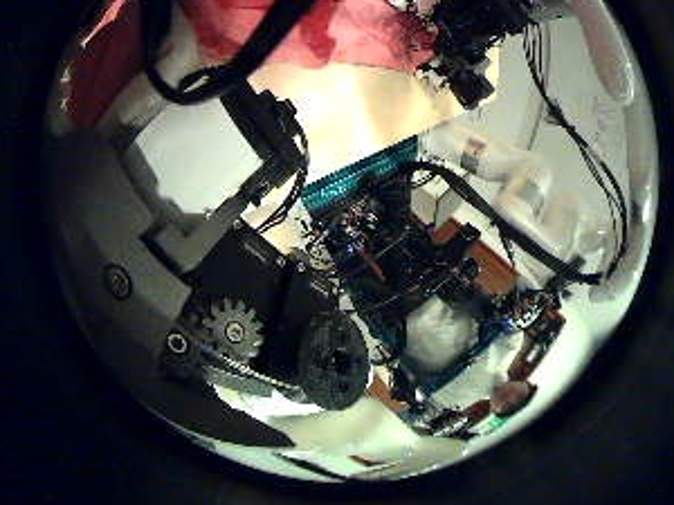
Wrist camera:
Point <481, 187> sits 95.2 centimeters from the camera.
Point <441, 196> sits deeper in the scene than point <275, 77>, by 86.2 centimeters.
From the viewpoint of this photo, point <369, 50> is 10.0 centimeters away.
Between point <306, 93> and point <257, 84>, the greater distance from the camera belongs to point <306, 93>.
From the viewpoint of this photo, point <347, 37> is 8.0 centimeters away.
Point <257, 84> and point <481, 187> sit about 145.9 centimeters from each other.
Measured point to point, point <275, 77> and point <306, 93> are 4.5 centimeters apart.
The distance of point <347, 37> from point <441, 196> is about 113.1 centimeters.
